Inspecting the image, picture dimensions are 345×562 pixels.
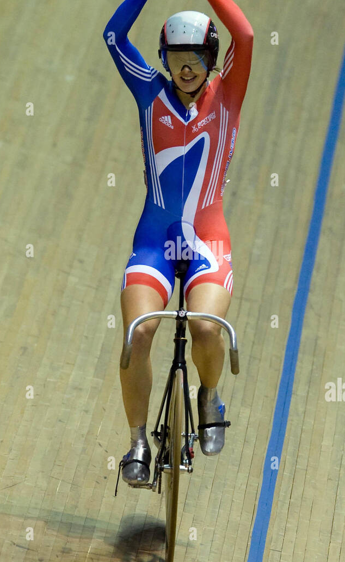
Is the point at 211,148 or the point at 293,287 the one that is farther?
the point at 293,287

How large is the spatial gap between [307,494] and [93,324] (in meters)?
1.91

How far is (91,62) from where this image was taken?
12.2 metres

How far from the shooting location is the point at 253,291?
34.6 ft

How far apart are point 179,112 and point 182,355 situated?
0.97 meters

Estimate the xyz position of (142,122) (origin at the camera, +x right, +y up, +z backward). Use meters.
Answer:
(-0.12, 0.62, -6.94)

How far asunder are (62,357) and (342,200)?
2.93 metres

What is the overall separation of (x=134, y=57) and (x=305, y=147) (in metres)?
5.64

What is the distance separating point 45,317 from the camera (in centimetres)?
983

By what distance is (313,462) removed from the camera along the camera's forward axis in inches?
351

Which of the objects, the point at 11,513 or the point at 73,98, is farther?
the point at 73,98

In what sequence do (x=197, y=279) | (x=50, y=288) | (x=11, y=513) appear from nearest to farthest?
(x=197, y=279)
(x=11, y=513)
(x=50, y=288)

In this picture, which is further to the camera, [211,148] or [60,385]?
[60,385]

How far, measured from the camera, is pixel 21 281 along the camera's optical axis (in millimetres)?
10074

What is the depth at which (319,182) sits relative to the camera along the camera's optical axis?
11894 millimetres

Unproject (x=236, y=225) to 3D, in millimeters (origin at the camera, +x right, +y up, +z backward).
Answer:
(404, 349, -11198)

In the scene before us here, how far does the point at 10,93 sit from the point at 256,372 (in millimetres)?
2880

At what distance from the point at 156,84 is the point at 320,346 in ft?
11.6

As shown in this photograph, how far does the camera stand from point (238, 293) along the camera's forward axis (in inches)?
414

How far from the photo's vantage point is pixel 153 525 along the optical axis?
8.09 meters

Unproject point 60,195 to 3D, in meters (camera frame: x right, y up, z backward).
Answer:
(-0.69, 0.53, -10.95)

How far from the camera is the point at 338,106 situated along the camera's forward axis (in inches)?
508

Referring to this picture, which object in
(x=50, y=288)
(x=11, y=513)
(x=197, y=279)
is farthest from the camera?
(x=50, y=288)
